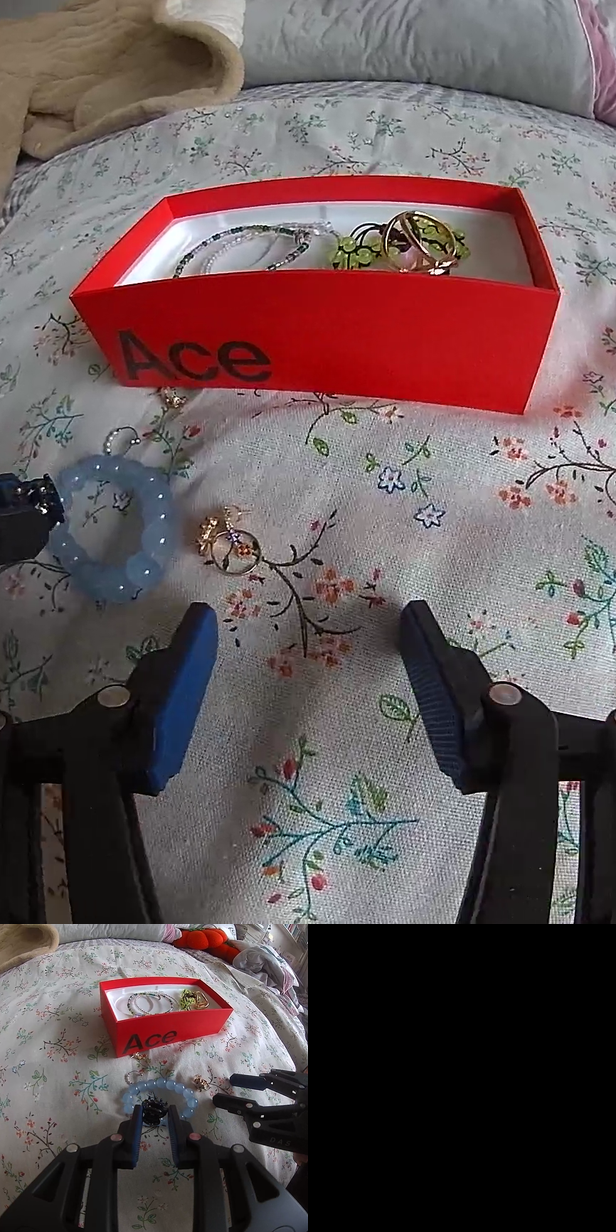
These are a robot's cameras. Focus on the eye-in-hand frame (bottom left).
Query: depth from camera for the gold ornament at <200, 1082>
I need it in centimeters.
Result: 16.3 centimeters
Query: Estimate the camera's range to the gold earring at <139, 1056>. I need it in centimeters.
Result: 18.1 centimeters
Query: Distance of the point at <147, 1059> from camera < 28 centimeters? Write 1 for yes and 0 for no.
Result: 1
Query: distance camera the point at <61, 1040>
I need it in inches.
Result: 6.4 inches
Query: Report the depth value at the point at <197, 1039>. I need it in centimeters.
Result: 20.1 centimeters
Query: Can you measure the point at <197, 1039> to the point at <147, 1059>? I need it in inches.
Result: 3.2 inches
